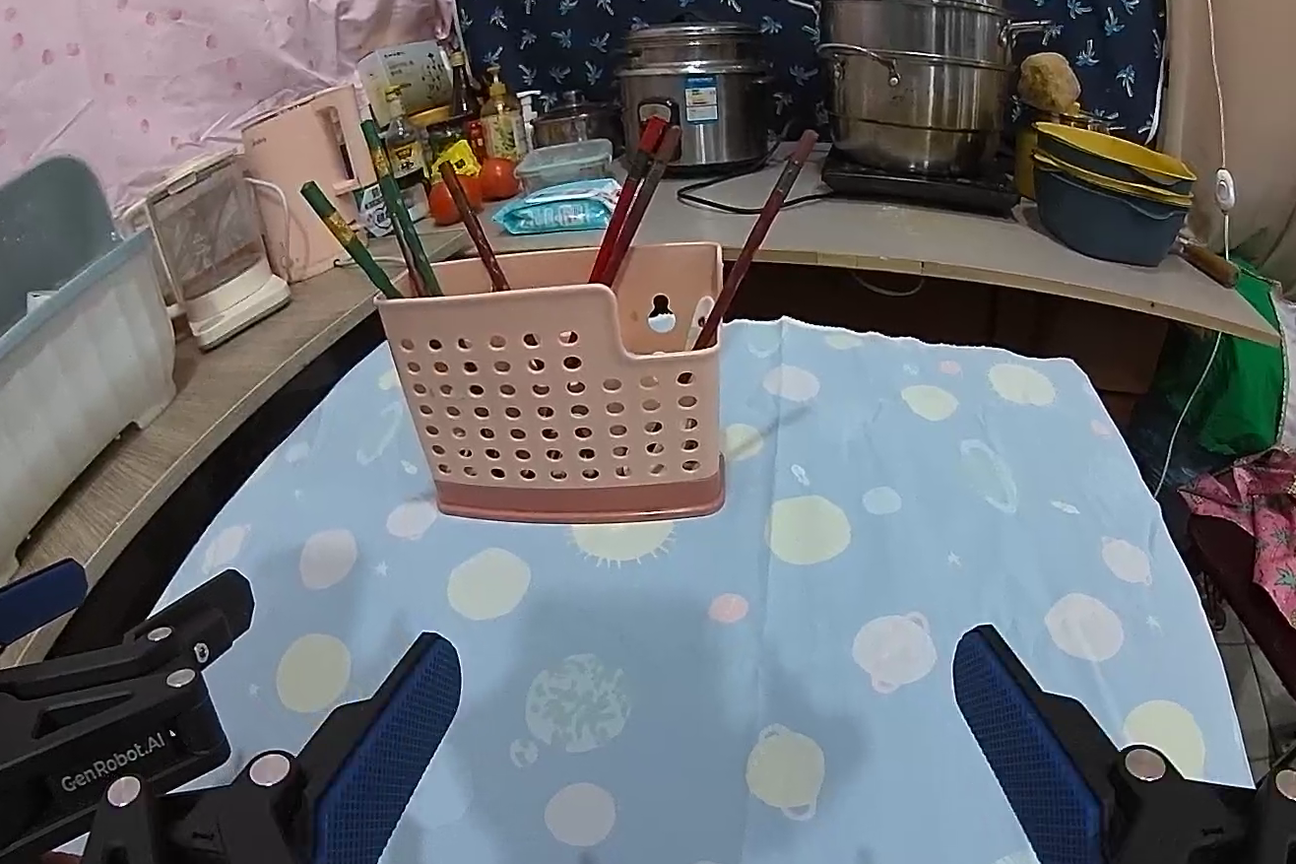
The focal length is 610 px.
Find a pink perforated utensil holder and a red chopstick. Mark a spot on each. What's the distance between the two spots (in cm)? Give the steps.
Pink perforated utensil holder: pixel (559, 399), depth ≈ 31.1 cm
Red chopstick: pixel (806, 146), depth ≈ 29.1 cm
Offset in the image plane ≈ 18.7 cm
Depth offset = 31.1 − 29.1 = 2.0 cm
Straight-line distance = √(offset in the image plane² + depth offset²) = √(18.7² + 2.0²) = 18.8 cm
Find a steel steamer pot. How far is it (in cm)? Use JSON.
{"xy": [915, 30], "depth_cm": 60.1}
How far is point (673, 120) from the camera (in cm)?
83.1
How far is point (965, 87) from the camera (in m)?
0.644
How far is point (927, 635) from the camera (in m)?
0.284
